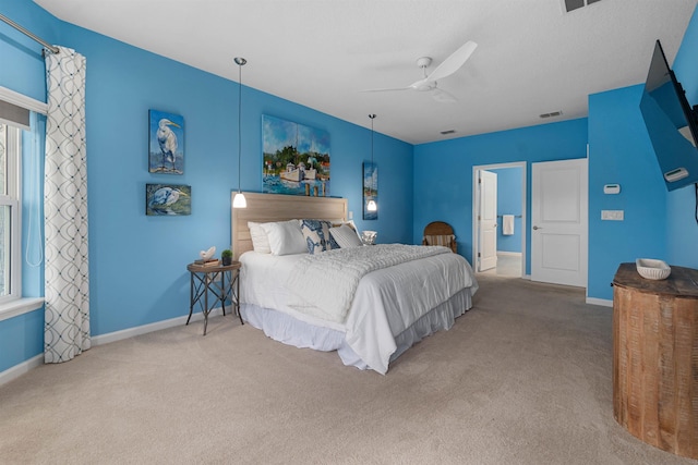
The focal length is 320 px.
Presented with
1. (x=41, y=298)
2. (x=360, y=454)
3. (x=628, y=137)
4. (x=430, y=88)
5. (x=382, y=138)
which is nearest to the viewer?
(x=360, y=454)

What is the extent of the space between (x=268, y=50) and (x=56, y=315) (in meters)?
2.81

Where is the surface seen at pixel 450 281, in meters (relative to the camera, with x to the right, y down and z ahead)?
(1.06, 0.51, 3.35)

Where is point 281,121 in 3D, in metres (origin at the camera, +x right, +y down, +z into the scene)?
(-0.87, -1.45, 4.19)

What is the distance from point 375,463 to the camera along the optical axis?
147cm

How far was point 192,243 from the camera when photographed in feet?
11.1

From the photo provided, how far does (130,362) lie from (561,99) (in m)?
5.56

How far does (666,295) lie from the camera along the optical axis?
153cm

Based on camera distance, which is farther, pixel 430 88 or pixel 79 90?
pixel 430 88

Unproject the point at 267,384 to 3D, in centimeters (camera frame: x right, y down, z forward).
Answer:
(-54, 102, 215)

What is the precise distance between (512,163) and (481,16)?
383 cm

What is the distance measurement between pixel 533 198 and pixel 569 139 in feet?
3.45

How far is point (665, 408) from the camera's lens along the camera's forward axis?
61.1 inches

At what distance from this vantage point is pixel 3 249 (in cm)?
232

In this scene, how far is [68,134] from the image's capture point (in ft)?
8.07

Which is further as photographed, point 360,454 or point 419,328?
point 419,328

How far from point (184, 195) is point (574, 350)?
3.86 meters

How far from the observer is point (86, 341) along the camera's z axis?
8.66ft

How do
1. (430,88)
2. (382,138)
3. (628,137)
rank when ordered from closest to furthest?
(430,88) → (628,137) → (382,138)

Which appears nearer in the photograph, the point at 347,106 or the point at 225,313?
the point at 225,313

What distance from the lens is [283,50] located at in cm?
302

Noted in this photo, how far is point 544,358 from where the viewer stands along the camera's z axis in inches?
99.6

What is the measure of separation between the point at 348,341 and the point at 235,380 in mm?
827
